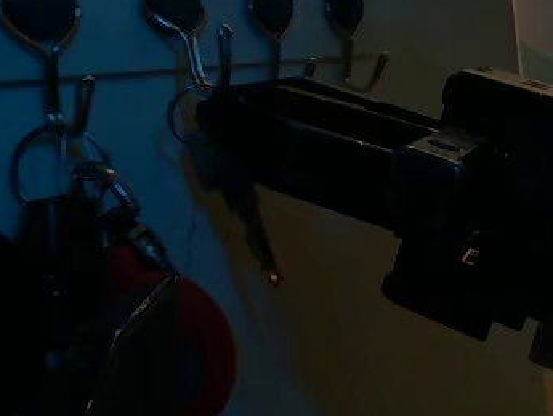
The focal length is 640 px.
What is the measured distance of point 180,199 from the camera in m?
0.192

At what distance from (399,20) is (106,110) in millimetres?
160

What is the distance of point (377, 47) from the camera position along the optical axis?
10.73 inches

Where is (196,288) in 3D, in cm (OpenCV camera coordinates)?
(-1.8, 1.8, 14.7)

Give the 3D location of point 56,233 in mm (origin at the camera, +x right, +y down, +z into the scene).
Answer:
(-52, 6, 158)

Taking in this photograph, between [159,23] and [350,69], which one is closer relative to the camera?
[159,23]

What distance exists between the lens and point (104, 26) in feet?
0.581

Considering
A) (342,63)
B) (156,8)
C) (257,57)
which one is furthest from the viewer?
(342,63)

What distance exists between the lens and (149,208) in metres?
0.184

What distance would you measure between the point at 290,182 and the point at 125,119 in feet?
0.177

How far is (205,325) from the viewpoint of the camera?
140 mm

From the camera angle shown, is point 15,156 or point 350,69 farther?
point 350,69

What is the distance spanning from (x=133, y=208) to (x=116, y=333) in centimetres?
8.2

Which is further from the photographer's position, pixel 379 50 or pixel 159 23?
pixel 379 50

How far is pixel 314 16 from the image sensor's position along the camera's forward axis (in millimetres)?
243

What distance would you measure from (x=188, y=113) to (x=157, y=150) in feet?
0.054

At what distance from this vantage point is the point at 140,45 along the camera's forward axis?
0.185 metres

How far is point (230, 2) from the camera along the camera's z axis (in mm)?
212

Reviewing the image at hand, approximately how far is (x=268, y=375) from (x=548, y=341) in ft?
0.386

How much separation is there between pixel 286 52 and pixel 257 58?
1.6 centimetres

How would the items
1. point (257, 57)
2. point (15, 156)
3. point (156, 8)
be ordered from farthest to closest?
point (257, 57)
point (156, 8)
point (15, 156)

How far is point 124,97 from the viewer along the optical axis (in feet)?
0.592

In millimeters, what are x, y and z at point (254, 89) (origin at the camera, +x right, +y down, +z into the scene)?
(-6, -31, 171)
